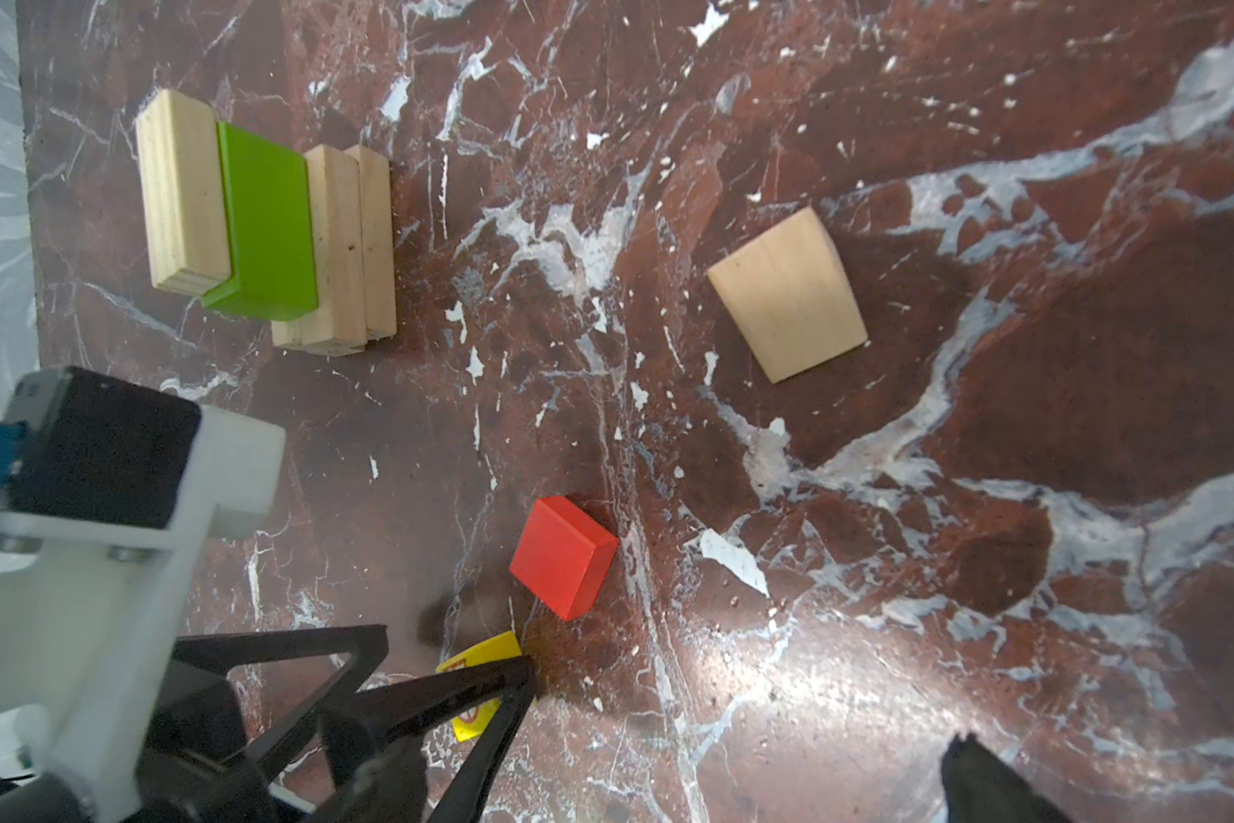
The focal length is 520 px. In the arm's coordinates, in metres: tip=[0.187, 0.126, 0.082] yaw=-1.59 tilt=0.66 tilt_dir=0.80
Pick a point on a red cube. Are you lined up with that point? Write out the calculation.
Red cube: pixel (567, 547)
Where the gripper would land if it went straight down: (794, 633)
Offset right in the image ≈ -0.075 m
Offset up in the image ≈ 0.022 m
Image right, in the arm's axes = (cos(yaw), sin(yaw)) = (cos(-1.59), sin(-1.59)) = (-0.019, -1.000)
Image up, in the arm's axes = (-sin(yaw), cos(yaw)) = (1.000, -0.019)
Move = offset right * image right + offset up * image up = -0.075 * (-0.019, -1.000) + 0.022 * (1.000, -0.019) = (0.023, 0.075) m
New position = tip + move = (0.187, 0.126) + (0.023, 0.075) = (0.210, 0.201) m
Distance to move = sqrt(0.023^2 + 0.075^2) = 0.078 m
Lined up (within 0.02 m)? 0.078 >= 0.02, so no
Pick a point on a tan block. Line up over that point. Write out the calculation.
Tan block: pixel (782, 283)
Where the gripper would land if it went straight down: (794, 633)
Offset right in the image ≈ 0.002 m
Offset up in the image ≈ 0.094 m
Image right, in the arm's axes = (cos(yaw), sin(yaw)) = (cos(-1.59), sin(-1.59)) = (-0.019, -1.000)
Image up, in the arm's axes = (-sin(yaw), cos(yaw)) = (1.000, -0.019)
Move = offset right * image right + offset up * image up = 0.002 * (-0.019, -1.000) + 0.094 * (1.000, -0.019) = (0.094, -0.004) m
New position = tip + move = (0.187, 0.126) + (0.094, -0.004) = (0.281, 0.122) m
Distance to move = sqrt(0.094^2 + (-0.004)^2) = 0.094 m
Lined up before the move (within 0.02 m)? 0.094 >= 0.02, so no
